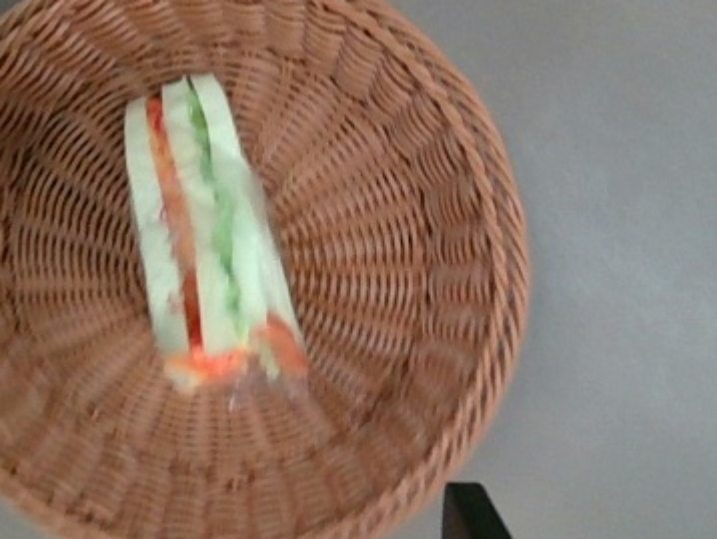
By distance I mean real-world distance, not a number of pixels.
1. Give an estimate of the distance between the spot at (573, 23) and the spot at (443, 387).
7 inches
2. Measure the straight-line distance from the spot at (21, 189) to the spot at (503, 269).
9 inches
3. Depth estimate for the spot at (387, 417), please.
15 inches
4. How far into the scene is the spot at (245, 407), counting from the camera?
16 inches
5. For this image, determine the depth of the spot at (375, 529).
14 inches
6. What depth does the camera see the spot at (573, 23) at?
15 inches
